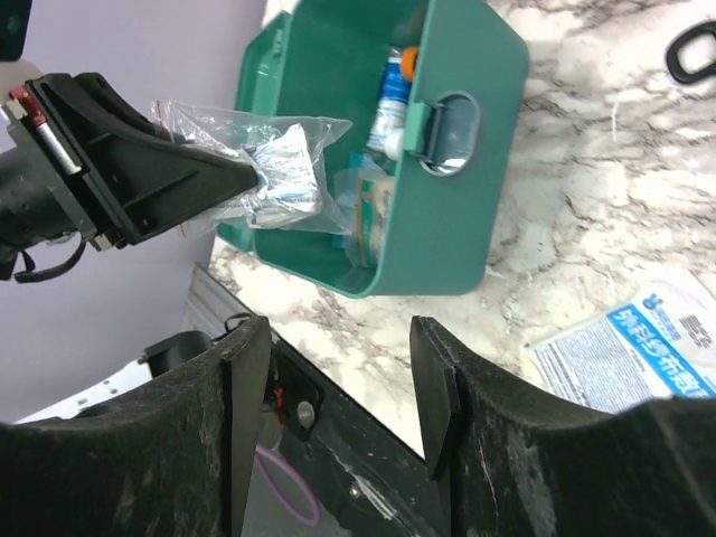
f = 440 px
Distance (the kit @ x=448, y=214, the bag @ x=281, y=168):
11.4 centimeters
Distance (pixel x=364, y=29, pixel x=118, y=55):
38.3 centimeters
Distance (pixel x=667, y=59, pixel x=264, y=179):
25.7 centimeters
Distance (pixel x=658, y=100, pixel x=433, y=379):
26.9 centimeters
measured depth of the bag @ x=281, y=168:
26.2 centimeters
